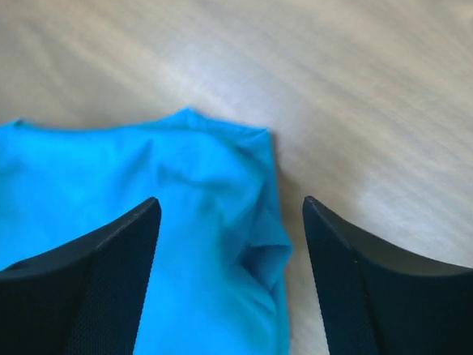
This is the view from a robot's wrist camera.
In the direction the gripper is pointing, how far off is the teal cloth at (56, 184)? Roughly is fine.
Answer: That'd be 6 cm.
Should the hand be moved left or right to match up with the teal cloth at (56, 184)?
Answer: Easy: left.
